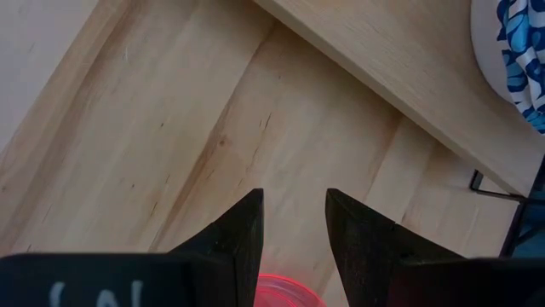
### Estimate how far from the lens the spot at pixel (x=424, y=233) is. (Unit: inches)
Somewhere near 10.0 inches.

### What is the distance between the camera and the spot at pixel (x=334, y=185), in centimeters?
Close to 21.5 centimeters.

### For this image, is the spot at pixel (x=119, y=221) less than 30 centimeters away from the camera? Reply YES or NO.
YES.

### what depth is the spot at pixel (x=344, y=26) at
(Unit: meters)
Looks like 0.161 meters.

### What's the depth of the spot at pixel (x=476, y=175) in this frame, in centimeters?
Roughly 27.5 centimeters from the viewpoint.

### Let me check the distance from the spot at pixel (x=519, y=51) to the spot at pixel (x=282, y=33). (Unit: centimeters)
Estimated: 13.9 centimeters.

